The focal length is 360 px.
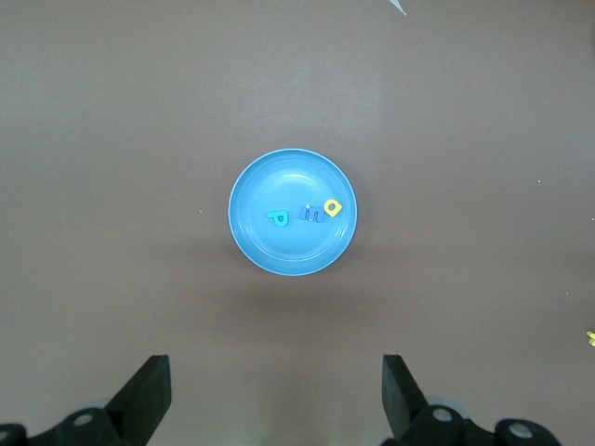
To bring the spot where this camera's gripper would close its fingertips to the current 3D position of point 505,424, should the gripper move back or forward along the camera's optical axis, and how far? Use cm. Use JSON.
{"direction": "back", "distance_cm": 6.5}

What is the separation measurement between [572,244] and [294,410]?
54.3 cm

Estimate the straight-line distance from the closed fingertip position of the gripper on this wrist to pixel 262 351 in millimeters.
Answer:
480

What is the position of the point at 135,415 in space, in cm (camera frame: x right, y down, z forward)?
(-5.5, 6.3, 11.8)

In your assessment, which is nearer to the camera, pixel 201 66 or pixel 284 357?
pixel 201 66

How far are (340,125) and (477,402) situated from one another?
53.2 centimetres

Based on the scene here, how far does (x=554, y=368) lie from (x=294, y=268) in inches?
19.05

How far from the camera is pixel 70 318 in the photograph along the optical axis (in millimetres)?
611

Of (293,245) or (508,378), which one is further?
(508,378)

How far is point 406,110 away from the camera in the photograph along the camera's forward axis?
0.550 m

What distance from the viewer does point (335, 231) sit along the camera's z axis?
57.0cm

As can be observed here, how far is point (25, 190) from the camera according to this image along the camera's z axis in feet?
1.896

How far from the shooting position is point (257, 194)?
56.7 centimetres

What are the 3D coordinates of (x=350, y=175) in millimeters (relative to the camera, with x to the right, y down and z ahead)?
(78, -82, 567)

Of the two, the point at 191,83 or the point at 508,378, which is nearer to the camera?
the point at 191,83

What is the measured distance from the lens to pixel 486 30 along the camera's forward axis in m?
0.529

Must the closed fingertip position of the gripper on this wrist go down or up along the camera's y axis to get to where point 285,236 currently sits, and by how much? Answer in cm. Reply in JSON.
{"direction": "up", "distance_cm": 4.7}

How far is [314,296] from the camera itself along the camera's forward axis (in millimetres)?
600

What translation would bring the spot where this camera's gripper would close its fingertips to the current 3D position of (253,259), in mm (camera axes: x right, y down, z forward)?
(-64, -11, 402)

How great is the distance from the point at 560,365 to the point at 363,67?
0.599m

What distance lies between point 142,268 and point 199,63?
340 mm

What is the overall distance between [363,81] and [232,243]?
1.066 ft

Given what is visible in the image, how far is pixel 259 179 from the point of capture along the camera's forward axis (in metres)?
0.562

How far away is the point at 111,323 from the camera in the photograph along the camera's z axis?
612mm

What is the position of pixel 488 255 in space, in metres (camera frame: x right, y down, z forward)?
(0.307, 0.046, 0.585)
